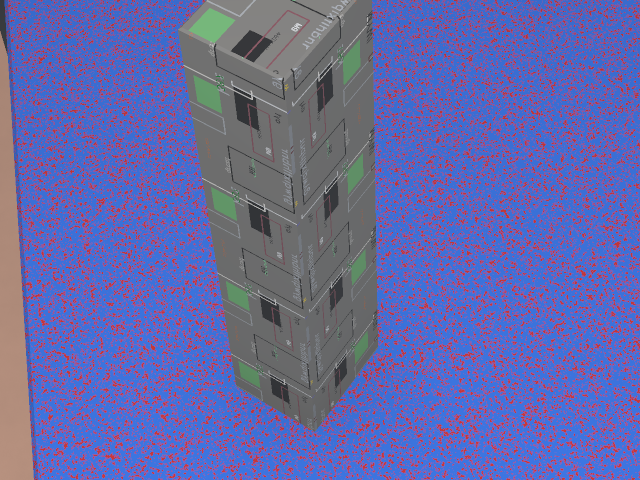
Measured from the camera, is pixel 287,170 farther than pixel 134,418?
no
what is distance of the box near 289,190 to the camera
Roughly 47.6 cm.
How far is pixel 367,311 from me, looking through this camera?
Roughly 58.7 cm from the viewpoint.
